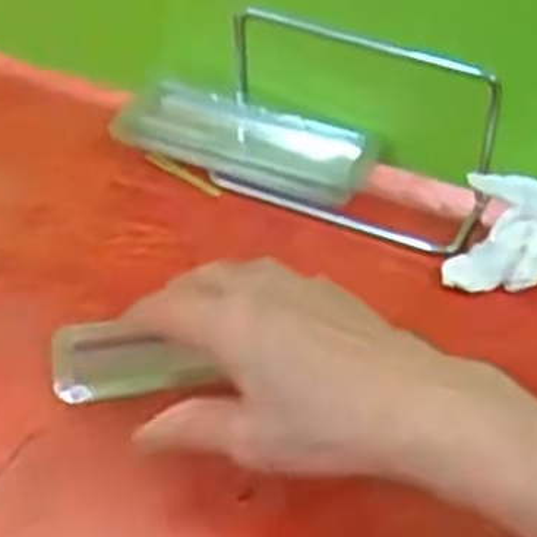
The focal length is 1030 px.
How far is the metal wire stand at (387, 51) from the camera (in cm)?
55.3
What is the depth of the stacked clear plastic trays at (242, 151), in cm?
58.0
